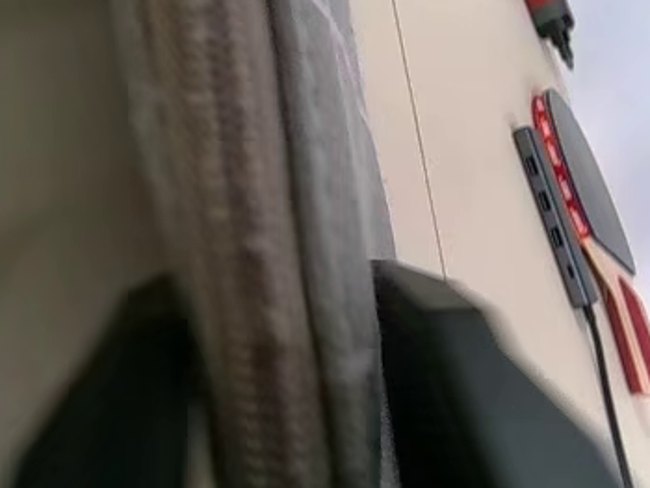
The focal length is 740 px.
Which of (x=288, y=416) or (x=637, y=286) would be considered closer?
(x=288, y=416)

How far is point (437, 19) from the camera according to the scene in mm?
426

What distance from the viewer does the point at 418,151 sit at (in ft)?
1.113

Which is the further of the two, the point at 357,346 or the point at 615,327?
the point at 615,327

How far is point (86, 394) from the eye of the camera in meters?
0.062

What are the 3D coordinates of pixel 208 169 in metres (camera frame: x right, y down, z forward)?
(-0.011, -0.007, 0.066)

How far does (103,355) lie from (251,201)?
0.065 ft

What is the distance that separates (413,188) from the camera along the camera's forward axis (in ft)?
1.042

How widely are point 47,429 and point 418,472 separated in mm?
34

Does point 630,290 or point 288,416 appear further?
point 630,290

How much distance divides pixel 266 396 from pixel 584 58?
0.748 meters

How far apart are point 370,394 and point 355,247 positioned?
14 millimetres

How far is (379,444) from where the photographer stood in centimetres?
7.3

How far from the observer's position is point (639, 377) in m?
0.528

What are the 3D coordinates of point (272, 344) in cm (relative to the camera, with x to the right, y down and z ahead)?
(-0.5, 0.9, 6.7)

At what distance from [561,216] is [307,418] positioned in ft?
1.476

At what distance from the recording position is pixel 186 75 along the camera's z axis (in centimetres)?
6.6

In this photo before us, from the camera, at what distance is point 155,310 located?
7.2cm

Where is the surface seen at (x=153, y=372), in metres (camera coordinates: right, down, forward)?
(-0.015, 0.011, 0.064)

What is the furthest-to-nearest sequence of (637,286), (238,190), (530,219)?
(637,286)
(530,219)
(238,190)

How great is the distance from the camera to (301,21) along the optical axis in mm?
69

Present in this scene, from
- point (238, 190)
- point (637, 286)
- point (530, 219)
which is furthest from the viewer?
point (637, 286)
